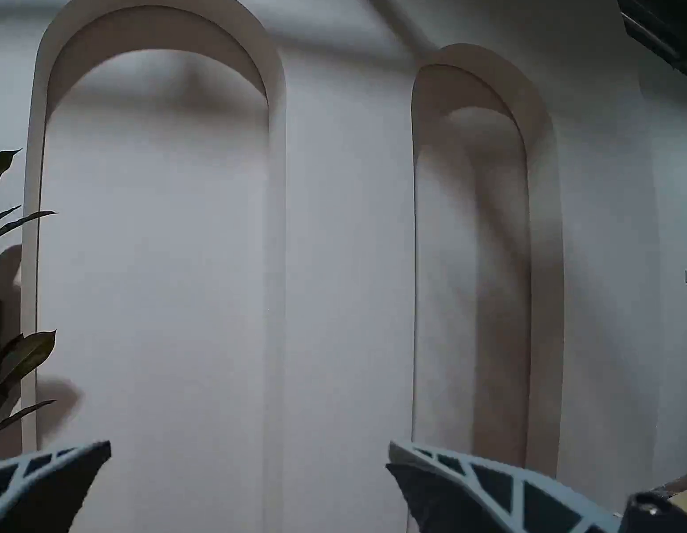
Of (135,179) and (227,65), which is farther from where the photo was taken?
(227,65)

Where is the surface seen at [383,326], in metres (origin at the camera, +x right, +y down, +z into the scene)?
(0.149, 0.207, 1.559)

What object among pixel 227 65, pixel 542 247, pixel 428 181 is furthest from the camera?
pixel 542 247

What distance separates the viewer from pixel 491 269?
2.06m

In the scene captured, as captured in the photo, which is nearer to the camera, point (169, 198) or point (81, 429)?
point (81, 429)

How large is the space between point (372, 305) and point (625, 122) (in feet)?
6.28

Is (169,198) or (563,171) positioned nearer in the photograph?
(169,198)

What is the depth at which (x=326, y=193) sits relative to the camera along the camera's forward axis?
4.969 feet

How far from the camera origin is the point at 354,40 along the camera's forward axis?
1.65 meters

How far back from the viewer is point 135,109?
143.6 centimetres

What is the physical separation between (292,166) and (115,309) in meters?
0.77

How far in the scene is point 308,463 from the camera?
1.39m

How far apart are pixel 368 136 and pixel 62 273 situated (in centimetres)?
116.3

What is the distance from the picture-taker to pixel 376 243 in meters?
1.58

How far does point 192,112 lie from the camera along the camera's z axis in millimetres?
1527

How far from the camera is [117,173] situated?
138.3 cm

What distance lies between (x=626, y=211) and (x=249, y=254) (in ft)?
6.37

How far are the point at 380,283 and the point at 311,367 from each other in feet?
1.28

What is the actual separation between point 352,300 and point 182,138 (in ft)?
2.73

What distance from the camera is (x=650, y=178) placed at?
8.074 ft

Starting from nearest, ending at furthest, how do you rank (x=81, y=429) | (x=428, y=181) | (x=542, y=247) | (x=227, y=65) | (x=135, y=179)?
(x=81, y=429) < (x=135, y=179) < (x=227, y=65) < (x=428, y=181) < (x=542, y=247)

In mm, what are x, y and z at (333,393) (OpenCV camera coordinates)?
(-22, 427, 1449)

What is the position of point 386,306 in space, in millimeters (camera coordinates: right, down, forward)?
(157, 138, 1571)
